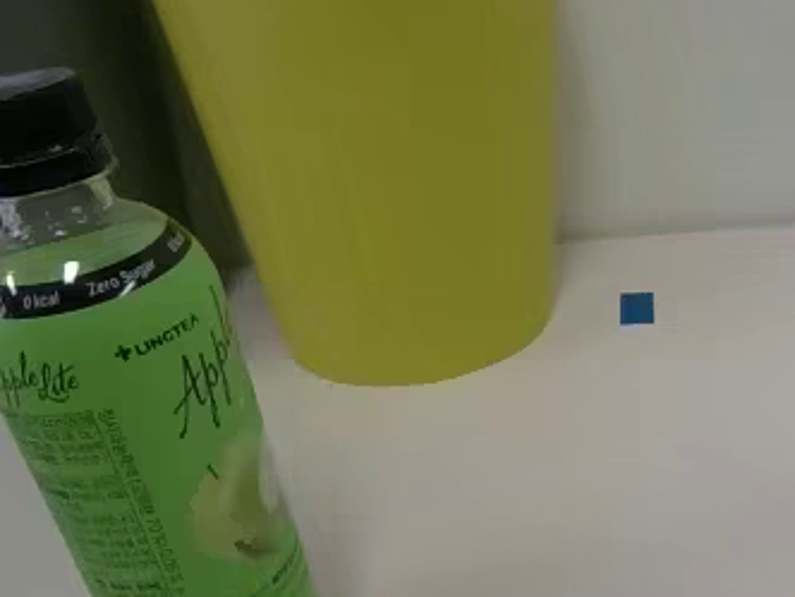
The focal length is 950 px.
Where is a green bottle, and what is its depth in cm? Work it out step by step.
Pixel: (156, 471)
Edges: (25, 460), (242, 358)
Size in the image = sqrt((242 - 25)**2 + (460 - 358)**2) = 240 px
Physical size ~ 6.0 cm
Distance = focal length * physical size / size in the image = 950 * 6.0 / 240 = 23.8 cm
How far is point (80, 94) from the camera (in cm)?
21.4
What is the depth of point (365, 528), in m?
0.395
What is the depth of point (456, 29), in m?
0.389
